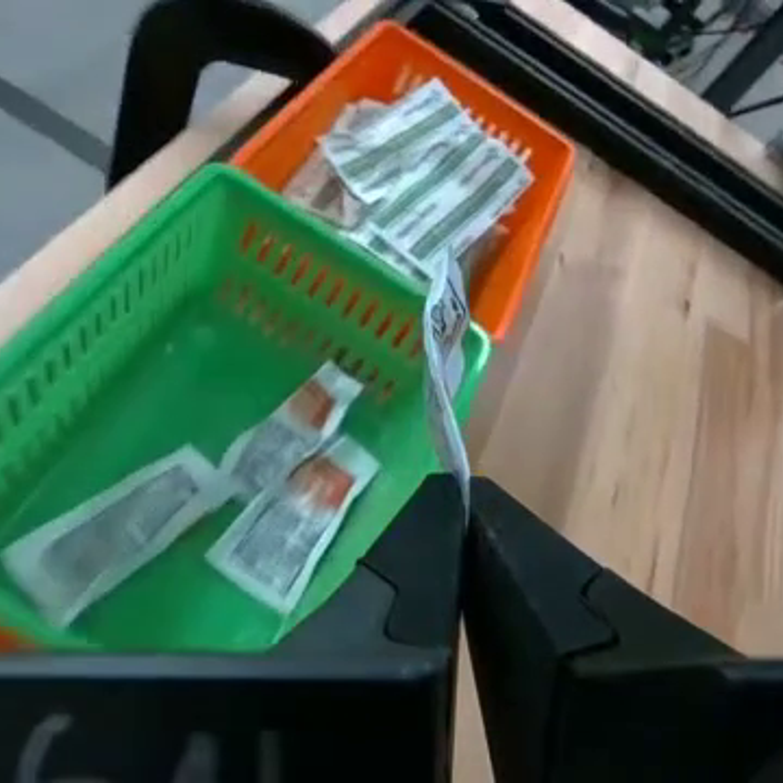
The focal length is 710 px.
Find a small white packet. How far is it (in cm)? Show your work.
Position in the image: (266, 551)
Endpoints: (244, 590), (345, 438)
Span in the image = √((345 - 244)² + (590 - 438)²) = 182 px
Real span ≈ 6.1 cm
Depth = focal length × real span / span in the image = 710 × 6.1 / 182 = 23.8 cm
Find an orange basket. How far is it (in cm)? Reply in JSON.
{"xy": [392, 61], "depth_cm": 33.2}
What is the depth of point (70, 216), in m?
1.277
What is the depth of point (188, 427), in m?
0.237
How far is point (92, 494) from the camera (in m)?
0.211
